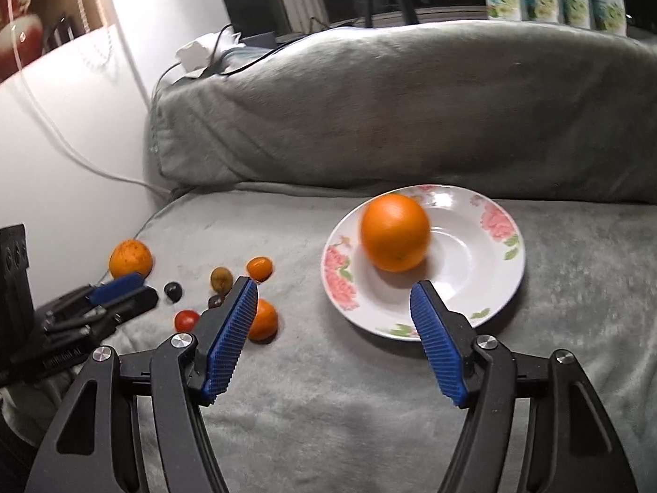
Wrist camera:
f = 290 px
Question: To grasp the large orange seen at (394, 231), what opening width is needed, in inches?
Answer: around 2.3 in

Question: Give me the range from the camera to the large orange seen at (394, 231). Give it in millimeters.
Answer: around 221 mm

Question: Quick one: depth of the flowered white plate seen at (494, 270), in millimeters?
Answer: around 210 mm

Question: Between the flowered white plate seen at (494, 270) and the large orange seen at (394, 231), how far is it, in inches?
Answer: around 3.7 in

